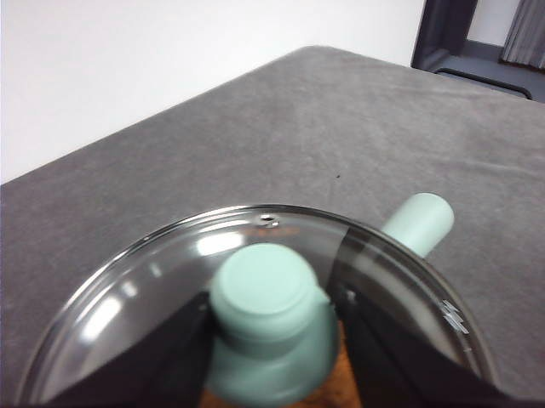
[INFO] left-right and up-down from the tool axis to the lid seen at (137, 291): Left 6 cm and down 2 cm.
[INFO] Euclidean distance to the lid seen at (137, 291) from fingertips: 8 cm.
